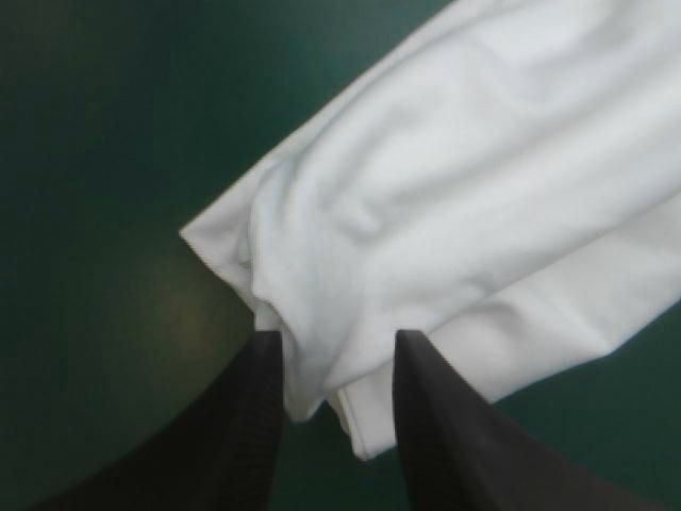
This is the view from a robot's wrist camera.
Question: Farther one, the point at (94, 279) or the point at (438, 175)?
Answer: point at (94, 279)

Question: Which is farther out, the point at (62, 297) or the point at (460, 134)?
Answer: point at (62, 297)

Question: Depth of the point at (133, 51) from the viewer (cm)? Digits only.
Answer: 20.9

Question: The point at (675, 425) is less than 50 centimeters from camera, true? Return a boolean.
Answer: True

Question: Give me the depth of the point at (245, 488). Use cm. Digits only.
Answer: 7.9

Question: how far is the point at (438, 175) from the point at (94, 279) in real life
Use cm. Digits only.
Answer: 14.9

